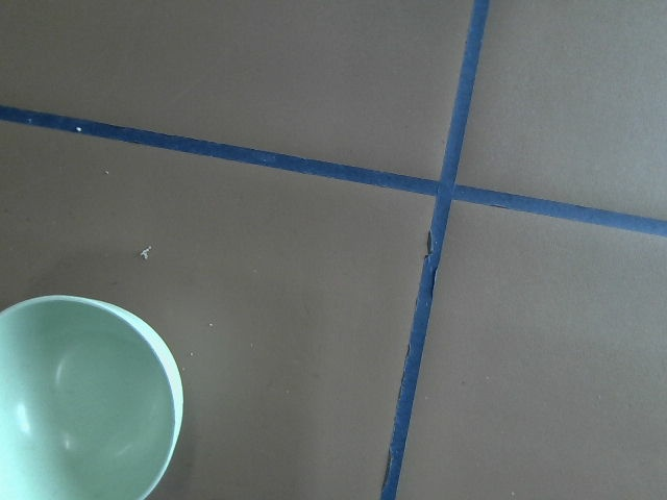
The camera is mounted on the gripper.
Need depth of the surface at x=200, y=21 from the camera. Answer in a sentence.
The depth of the surface at x=200, y=21 is 0.320 m.

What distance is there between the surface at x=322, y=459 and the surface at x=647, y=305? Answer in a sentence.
distance from the surface at x=322, y=459 to the surface at x=647, y=305 is roughly 0.237 m

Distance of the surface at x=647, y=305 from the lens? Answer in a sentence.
Measured from the camera, the surface at x=647, y=305 is 0.313 m away.

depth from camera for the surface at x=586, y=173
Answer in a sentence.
The surface at x=586, y=173 is at a depth of 0.312 m.

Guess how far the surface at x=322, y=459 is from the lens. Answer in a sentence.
In camera coordinates, the surface at x=322, y=459 has a depth of 0.325 m.

